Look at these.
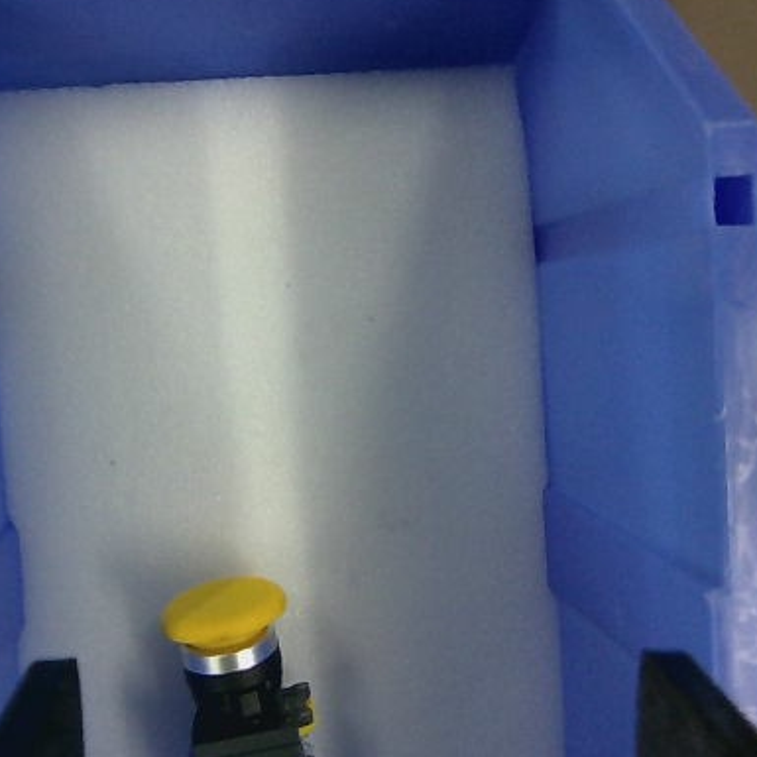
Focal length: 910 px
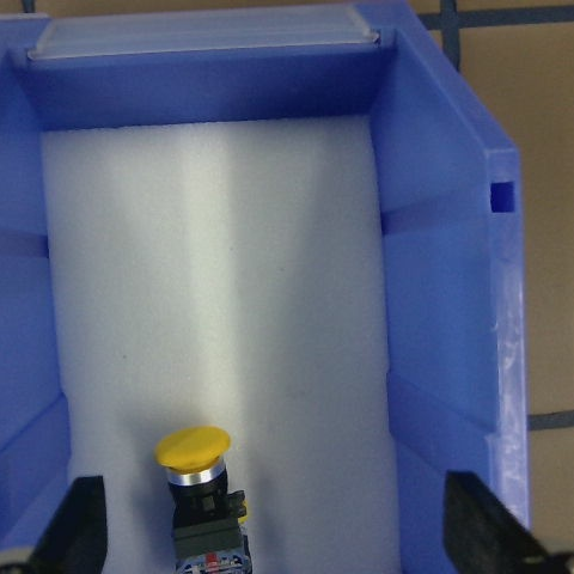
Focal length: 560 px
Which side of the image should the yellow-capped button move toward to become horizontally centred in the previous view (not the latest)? right
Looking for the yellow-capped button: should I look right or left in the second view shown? left
